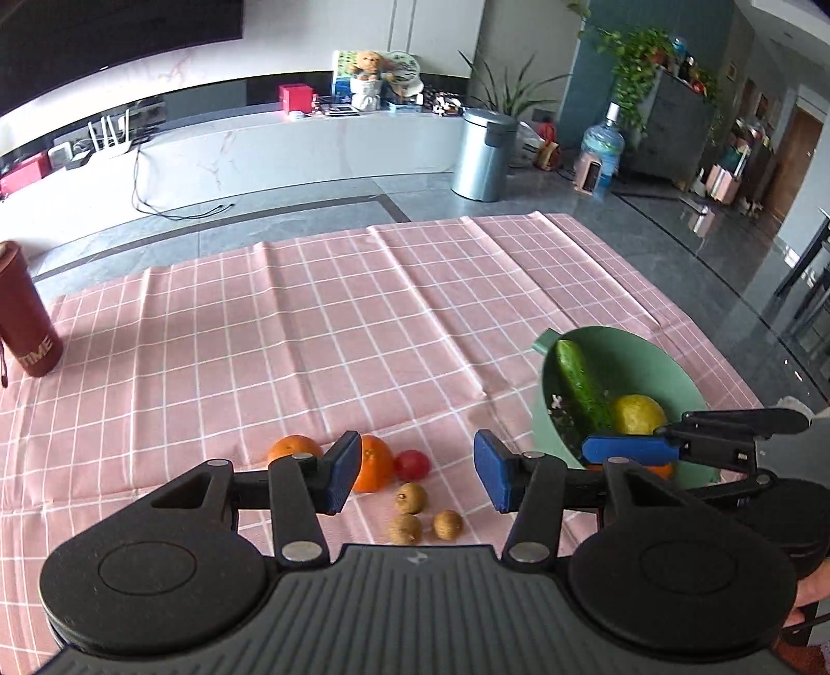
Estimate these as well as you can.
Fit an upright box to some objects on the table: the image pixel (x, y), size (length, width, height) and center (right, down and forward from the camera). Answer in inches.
1. brown round fruit: [411, 498]; [0.9, 0.8, 0.9]; [-0.1, 5.1, 11.3] in
2. red round fruit: [411, 464]; [1.2, 0.8, 0.8]; [-0.1, 4.3, 12.3] in

